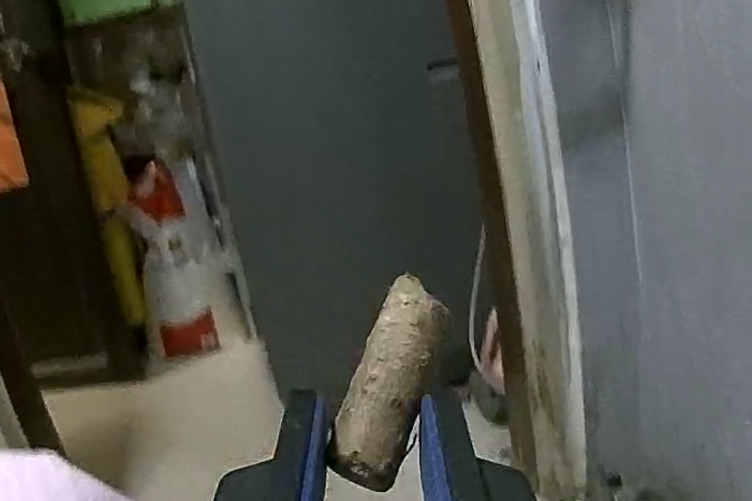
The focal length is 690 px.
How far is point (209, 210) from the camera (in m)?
1.66
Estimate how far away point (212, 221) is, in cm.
166.2
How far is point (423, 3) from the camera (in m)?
1.08
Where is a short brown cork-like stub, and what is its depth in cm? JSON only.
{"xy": [392, 394], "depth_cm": 12.1}
